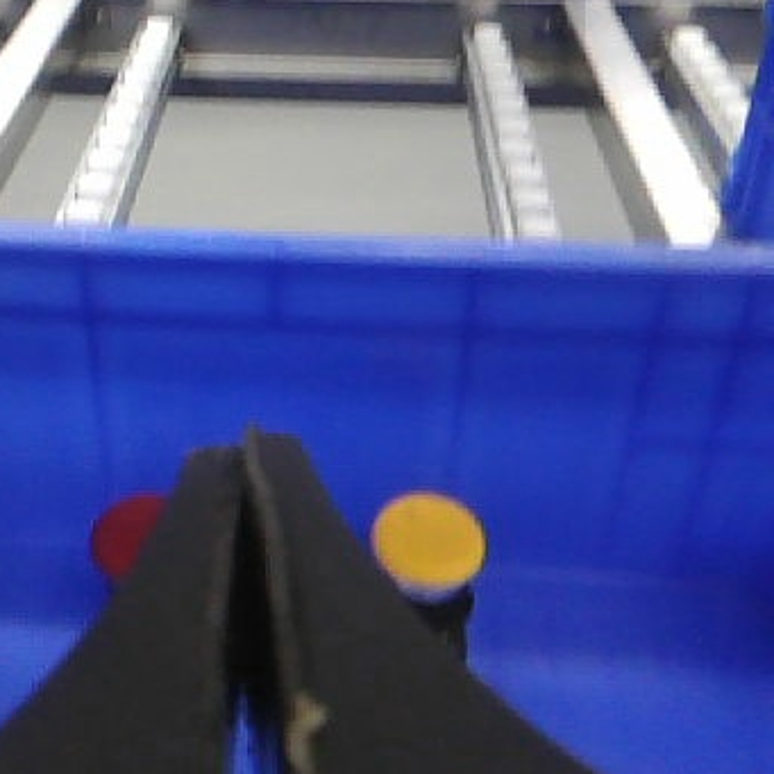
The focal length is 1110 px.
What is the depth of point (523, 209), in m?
0.736
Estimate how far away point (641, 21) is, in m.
1.016
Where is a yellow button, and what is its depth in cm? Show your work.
Pixel: (427, 541)
Opposite edges: (428, 493), (428, 589)
Apparent span = 589 - 493 = 96 px
Real span ≈ 3.5 cm
Distance from the camera = focal length * real span / apparent span = 1110 * 3.5 / 96 = 40.5 cm
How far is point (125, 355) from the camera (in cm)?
42.2
